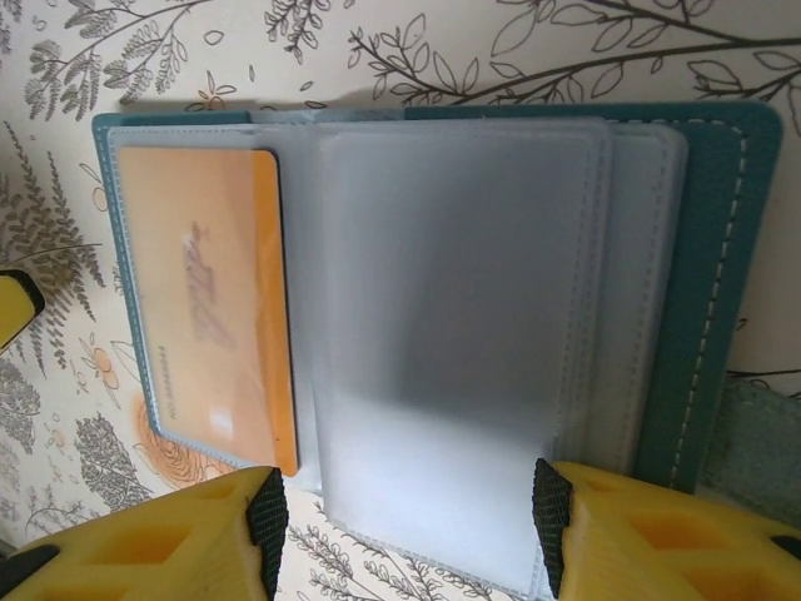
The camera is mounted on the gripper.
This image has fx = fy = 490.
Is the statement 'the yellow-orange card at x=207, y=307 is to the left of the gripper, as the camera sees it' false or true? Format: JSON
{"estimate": "true"}
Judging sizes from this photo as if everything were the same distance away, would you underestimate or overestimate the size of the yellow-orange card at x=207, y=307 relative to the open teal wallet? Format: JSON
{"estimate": "underestimate"}
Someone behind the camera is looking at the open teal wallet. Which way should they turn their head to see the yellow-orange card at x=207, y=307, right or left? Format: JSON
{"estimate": "left"}
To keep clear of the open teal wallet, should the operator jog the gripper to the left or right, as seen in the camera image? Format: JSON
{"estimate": "left"}
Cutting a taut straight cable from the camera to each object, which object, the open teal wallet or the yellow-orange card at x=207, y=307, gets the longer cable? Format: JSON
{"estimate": "the yellow-orange card"}
